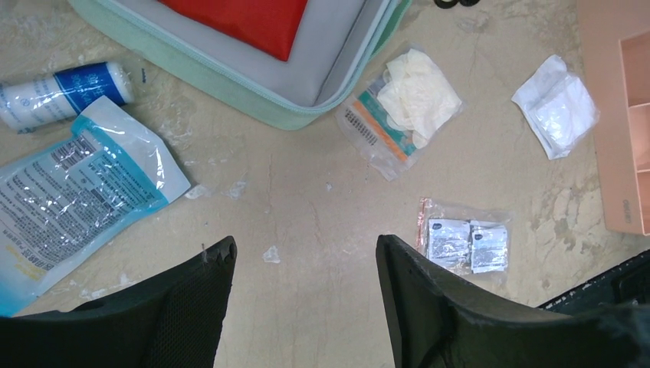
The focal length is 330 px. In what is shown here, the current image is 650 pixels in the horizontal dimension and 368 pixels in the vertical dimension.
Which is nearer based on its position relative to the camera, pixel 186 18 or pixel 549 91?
pixel 186 18

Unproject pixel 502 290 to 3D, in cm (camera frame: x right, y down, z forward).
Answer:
(21.0, 12.6, 39.8)

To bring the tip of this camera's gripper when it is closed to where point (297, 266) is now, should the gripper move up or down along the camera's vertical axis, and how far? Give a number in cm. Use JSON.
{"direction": "down", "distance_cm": 5.1}

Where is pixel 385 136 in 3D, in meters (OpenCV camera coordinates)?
(0.057, -0.053, 0.340)

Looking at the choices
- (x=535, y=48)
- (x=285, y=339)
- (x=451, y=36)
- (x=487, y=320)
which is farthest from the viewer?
(x=535, y=48)

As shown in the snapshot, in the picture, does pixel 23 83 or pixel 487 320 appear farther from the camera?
pixel 23 83

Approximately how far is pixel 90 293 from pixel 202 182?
12.5cm

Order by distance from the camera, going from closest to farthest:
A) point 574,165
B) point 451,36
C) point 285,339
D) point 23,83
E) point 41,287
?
point 23,83 → point 41,287 → point 285,339 → point 451,36 → point 574,165

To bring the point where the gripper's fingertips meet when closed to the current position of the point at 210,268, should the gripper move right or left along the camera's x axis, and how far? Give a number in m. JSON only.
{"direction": "left", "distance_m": 0.034}

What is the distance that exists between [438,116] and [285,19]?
0.180 metres

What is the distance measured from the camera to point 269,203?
1.009ft

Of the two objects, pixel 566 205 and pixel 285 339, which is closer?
pixel 285 339

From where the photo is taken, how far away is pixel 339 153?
1.072ft

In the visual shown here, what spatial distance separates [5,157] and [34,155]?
1.17 inches

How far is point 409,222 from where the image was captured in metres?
0.354

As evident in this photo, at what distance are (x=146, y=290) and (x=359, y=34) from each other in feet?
0.823

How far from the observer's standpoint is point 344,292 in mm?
334

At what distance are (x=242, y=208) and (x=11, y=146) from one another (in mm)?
176

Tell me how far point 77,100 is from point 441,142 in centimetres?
33.2

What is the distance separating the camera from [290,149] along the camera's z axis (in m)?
0.312

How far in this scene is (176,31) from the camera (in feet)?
0.878

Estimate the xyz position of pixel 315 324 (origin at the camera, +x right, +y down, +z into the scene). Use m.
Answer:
(-0.014, 0.136, 0.326)

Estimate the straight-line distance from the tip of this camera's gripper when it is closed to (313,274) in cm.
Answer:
18.5

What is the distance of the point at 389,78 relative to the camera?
33.6 centimetres

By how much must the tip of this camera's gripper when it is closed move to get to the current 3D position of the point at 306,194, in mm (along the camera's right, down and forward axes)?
(-15, -18, 170)

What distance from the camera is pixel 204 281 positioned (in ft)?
0.358

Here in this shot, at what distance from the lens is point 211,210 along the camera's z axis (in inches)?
11.48
